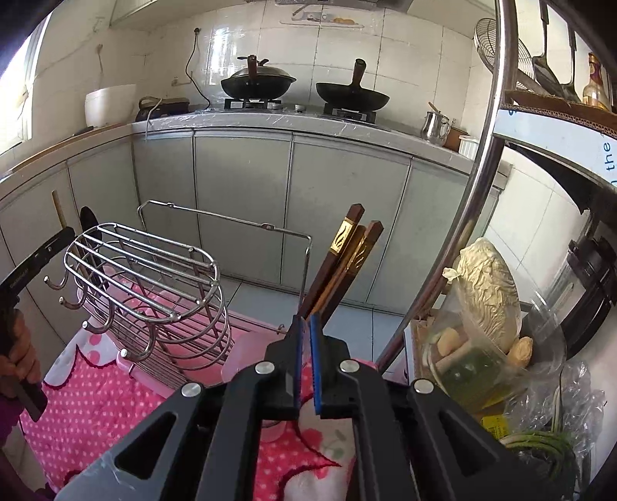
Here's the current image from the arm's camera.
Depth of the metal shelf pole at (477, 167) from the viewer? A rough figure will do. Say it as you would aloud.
Ten inches
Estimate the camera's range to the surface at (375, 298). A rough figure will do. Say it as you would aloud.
Forty inches
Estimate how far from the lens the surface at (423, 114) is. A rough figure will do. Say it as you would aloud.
Thirty-eight inches
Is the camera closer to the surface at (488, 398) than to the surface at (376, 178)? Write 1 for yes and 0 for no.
1
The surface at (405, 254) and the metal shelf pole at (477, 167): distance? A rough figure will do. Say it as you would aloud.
Twenty-five inches
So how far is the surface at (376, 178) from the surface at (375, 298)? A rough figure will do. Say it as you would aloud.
Twenty-one inches
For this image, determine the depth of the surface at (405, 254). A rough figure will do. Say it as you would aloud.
Thirty-four inches
